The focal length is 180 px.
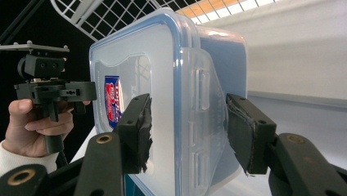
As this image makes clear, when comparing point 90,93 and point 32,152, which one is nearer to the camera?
point 90,93

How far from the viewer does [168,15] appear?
8.2 centimetres

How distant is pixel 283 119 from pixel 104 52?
211 millimetres

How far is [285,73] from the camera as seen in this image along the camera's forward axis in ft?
0.637

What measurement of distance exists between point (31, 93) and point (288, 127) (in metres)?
0.293

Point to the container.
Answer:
(135, 49)

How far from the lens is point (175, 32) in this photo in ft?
0.260

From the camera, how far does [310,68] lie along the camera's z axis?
0.180 meters

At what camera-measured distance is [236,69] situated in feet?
0.370

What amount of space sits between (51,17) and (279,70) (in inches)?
44.97

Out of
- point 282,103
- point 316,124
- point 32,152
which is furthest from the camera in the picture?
point 32,152

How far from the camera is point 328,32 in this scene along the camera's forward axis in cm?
18.5

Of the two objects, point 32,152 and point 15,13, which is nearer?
point 32,152

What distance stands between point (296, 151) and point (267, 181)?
132mm

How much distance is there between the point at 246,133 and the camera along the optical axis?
0.258 feet

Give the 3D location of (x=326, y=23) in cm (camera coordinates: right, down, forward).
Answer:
(16.6, -8.1, 19.2)

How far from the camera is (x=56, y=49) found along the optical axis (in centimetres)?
27.5

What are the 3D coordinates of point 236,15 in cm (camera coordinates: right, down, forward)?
(11.0, -14.5, 31.0)
